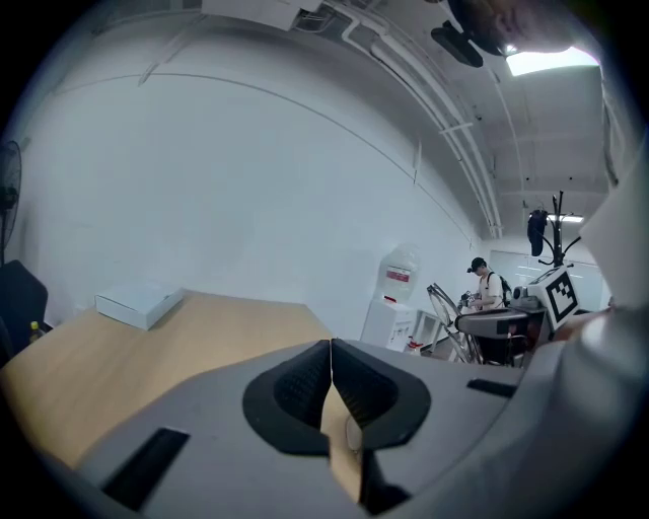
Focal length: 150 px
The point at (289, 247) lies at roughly ninety-three centimetres from the camera.
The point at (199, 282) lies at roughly seventy centimetres from the camera.
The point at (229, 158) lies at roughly seventy centimetres from the camera.
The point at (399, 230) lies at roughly one hundred thirty-eight centimetres from the camera.
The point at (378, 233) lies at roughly one hundred twenty-six centimetres from the camera.
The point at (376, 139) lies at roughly one hundred sixteen centimetres from the camera.
